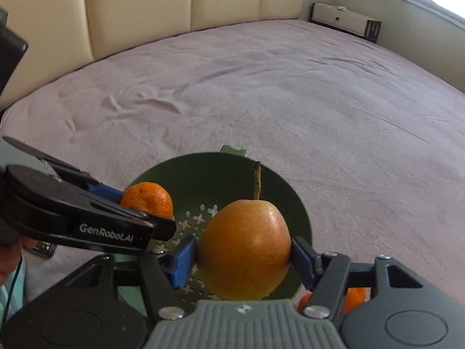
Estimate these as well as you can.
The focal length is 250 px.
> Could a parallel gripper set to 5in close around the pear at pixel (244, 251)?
yes
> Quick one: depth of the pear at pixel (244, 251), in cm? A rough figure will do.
12cm
